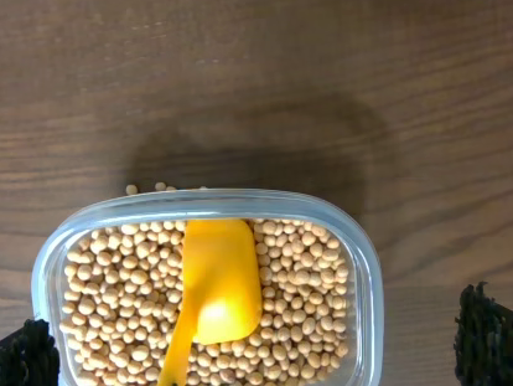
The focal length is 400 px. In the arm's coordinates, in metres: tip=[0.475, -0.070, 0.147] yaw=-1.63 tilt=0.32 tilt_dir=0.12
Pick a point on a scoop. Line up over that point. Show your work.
Scoop: at (222, 293)
Spot straight below the gripper: (254, 247)
Offset right in the picture ≈ -0.014 m
Offset up in the picture ≈ -0.017 m
Picture right, in the arm's axes = (cos(yaw), sin(yaw)) = (cos(-1.63), sin(-1.63)) = (-0.059, -0.998)
Picture up, in the arm's axes = (-sin(yaw), cos(yaw)) = (0.998, -0.059)
Move = offset right × picture right + offset up × picture up = -0.014 × (-0.059, -0.998) + (-0.017) × (0.998, -0.059) = (-0.016, 0.015) m
New position = tip + move = (0.475, -0.070) + (-0.016, 0.015) = (0.459, -0.055) m
Length of the move = √((-0.016)² + 0.015²) = 0.022 m
Lined up already (within 0.02 m)? 0.022 ≥ 0.02, so no
